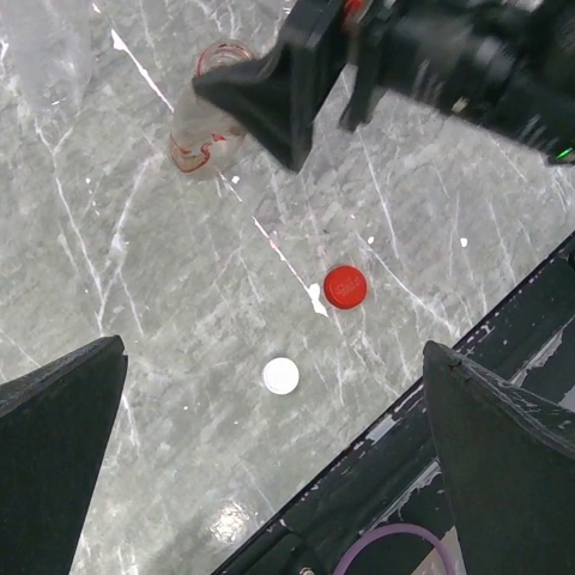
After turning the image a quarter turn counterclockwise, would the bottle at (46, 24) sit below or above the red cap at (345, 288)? below
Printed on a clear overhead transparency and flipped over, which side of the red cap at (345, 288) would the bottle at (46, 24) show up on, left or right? right
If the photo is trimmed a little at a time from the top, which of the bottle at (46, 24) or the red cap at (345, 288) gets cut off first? the bottle
